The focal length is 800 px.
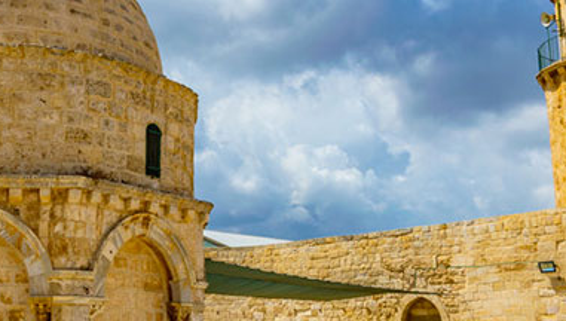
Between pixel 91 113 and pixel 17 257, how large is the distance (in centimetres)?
190

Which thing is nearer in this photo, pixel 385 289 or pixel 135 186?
pixel 135 186

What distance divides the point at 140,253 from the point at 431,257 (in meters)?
10.6

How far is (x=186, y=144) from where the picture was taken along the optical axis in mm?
10662

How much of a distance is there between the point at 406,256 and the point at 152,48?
10217 mm

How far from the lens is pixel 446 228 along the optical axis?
61.5 ft

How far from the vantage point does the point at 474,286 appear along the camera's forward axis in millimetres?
18064

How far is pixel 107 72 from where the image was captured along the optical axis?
9.43 m

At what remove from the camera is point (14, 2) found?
30.8 feet

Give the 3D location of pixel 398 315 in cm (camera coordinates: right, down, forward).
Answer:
(268, 364, 1893)

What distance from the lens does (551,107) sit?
2204 cm

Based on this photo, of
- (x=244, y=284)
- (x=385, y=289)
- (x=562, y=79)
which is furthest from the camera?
(x=562, y=79)

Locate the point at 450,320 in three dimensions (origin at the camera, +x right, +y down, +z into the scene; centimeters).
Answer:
(374, 359, 1827)

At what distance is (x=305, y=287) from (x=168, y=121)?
6.49 meters

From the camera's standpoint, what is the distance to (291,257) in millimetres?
21043

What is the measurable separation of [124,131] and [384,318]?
11.3 metres

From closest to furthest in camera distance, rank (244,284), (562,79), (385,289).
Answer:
(244,284), (385,289), (562,79)

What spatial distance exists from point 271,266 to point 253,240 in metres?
13.1

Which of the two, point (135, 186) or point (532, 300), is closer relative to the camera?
point (135, 186)

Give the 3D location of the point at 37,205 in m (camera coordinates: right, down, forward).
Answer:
(-2.69, 0.50, 8.52)

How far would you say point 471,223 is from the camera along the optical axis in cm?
1838

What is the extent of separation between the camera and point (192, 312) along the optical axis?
982 cm

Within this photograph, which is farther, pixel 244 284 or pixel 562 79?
pixel 562 79
